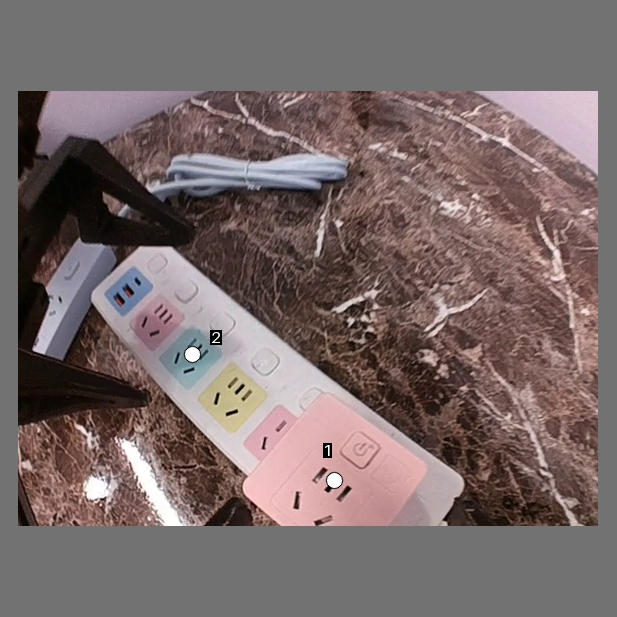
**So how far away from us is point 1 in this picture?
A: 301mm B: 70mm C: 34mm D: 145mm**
D: 145mm

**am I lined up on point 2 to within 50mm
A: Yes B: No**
B: No

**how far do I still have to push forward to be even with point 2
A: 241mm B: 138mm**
B: 138mm

